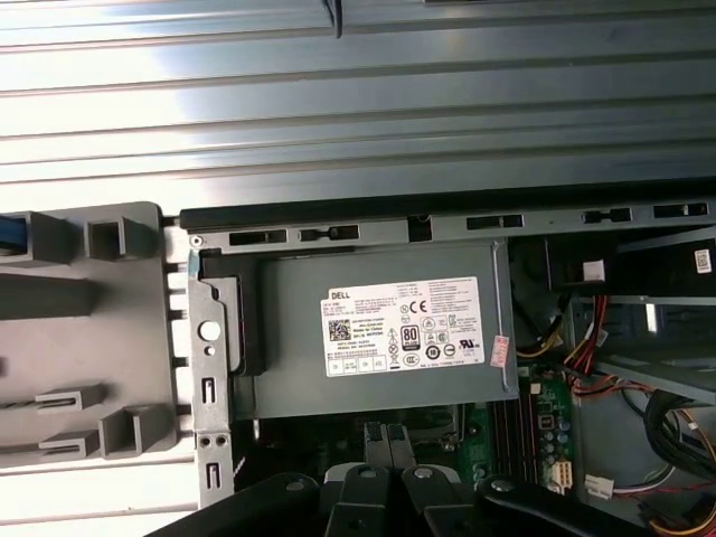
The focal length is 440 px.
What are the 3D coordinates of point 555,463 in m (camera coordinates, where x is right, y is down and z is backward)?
(0.156, 0.149, -0.346)

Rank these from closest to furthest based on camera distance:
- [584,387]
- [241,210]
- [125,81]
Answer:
[241,210]
[584,387]
[125,81]

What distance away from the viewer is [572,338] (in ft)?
1.19

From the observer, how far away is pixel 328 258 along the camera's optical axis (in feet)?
0.71

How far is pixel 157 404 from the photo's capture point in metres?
0.36

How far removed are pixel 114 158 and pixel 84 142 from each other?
0.098ft

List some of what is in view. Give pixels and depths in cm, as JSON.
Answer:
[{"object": "grey fixture", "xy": [102, 336], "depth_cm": 36.5}]

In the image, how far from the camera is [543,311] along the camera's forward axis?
368mm

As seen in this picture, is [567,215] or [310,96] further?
[310,96]

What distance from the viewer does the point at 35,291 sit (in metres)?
0.30

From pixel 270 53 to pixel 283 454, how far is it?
33.9 cm

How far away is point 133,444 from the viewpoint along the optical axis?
33.5 cm

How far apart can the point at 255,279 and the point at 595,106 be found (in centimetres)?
34.8

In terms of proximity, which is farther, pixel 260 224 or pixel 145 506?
pixel 145 506

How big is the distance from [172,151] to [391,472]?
34.9 centimetres

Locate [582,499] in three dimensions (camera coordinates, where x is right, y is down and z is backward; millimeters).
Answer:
(182, 182, -354)

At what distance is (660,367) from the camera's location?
0.977 ft

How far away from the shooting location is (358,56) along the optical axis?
385mm
